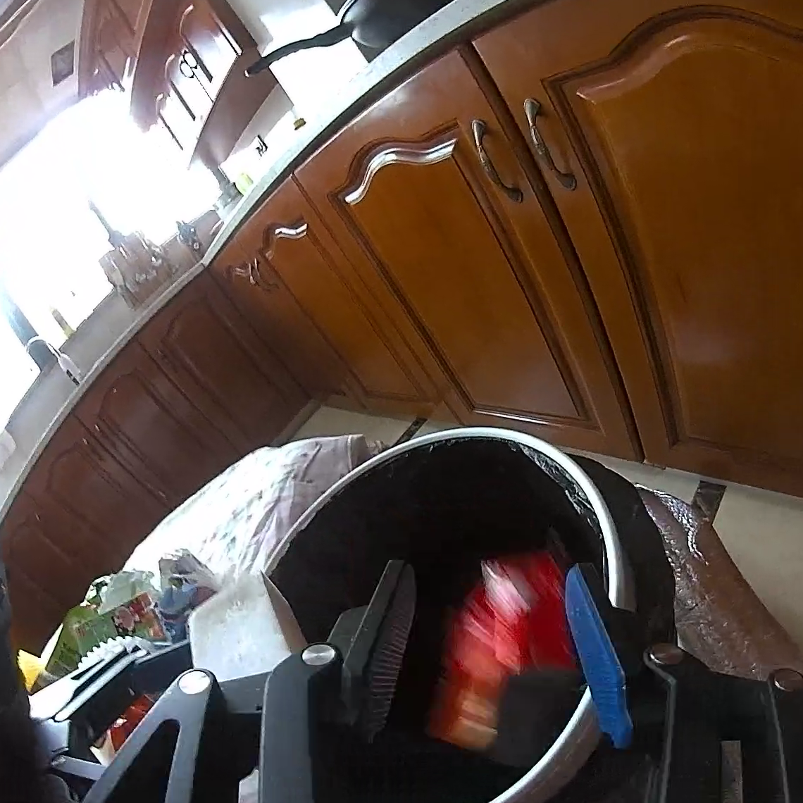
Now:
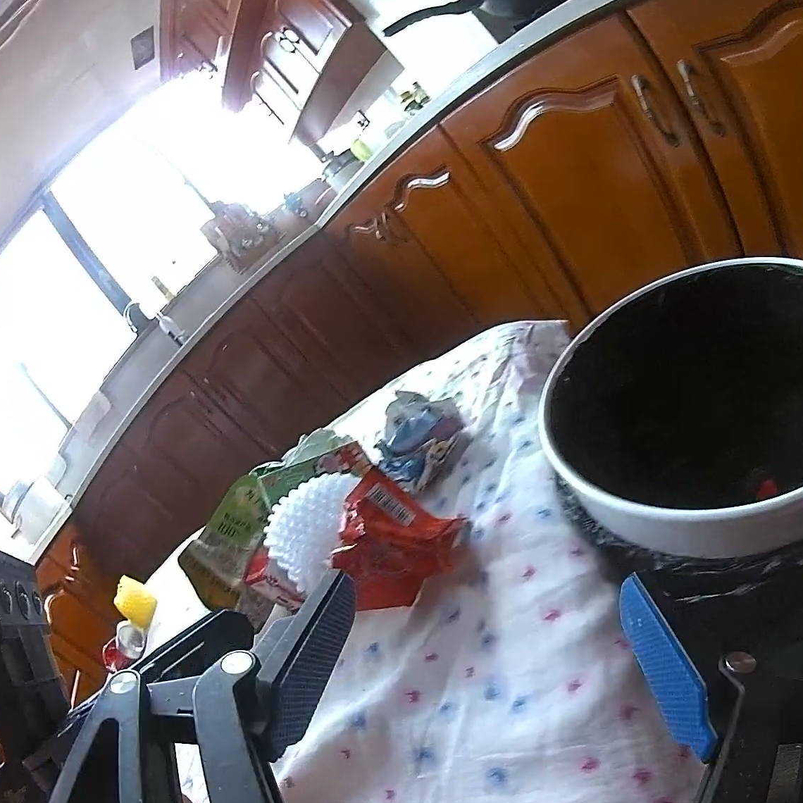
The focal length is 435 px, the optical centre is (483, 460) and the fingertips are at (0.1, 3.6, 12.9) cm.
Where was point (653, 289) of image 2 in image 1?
[386, 455]
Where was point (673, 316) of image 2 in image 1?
[413, 484]
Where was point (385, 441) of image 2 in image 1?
[159, 603]
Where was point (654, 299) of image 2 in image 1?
[387, 470]
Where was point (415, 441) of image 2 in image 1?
[178, 608]
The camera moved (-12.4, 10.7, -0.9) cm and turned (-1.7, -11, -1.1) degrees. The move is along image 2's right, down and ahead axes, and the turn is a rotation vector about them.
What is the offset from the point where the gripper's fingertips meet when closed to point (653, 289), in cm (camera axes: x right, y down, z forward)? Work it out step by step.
Match in image 1: (386, 455)
Lens distortion: too large to triangulate
Depth ≈ 25.8 cm
Right of the camera ≈ 11.3 cm
Down from the camera ≈ -11.4 cm
Offset = (right, down, depth) − fingertips = (11.3, -11.4, 25.8) − (0.1, 3.6, 12.9) = (11.2, -15.0, 12.9) cm
If I closed now, would that point be between the fingertips? no
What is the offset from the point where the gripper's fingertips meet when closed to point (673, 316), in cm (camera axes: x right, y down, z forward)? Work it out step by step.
Match in image 1: (413, 484)
Lens distortion: too large to triangulate
Depth ≈ 26.2 cm
Right of the camera ≈ 12.8 cm
Down from the camera ≈ -9.7 cm
Offset = (right, down, depth) − fingertips = (12.8, -9.7, 26.2) − (0.1, 3.6, 12.9) = (12.7, -13.3, 13.3) cm
If I closed now, would that point be between the fingertips? no
